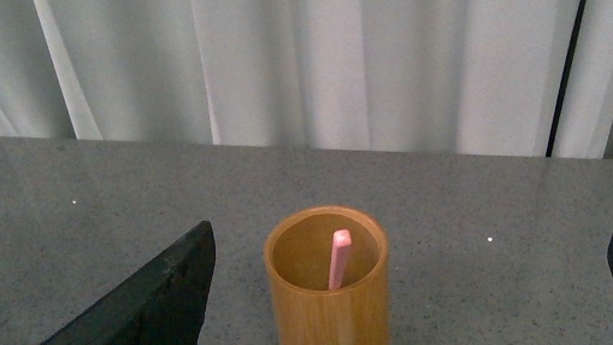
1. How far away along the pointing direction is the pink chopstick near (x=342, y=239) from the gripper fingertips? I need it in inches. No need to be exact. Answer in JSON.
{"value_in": 3}
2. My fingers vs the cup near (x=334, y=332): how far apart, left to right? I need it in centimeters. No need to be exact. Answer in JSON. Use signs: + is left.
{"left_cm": 3}
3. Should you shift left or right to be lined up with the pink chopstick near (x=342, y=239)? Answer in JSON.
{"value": "left"}
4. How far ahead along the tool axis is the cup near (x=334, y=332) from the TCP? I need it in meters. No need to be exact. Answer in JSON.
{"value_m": 0.12}
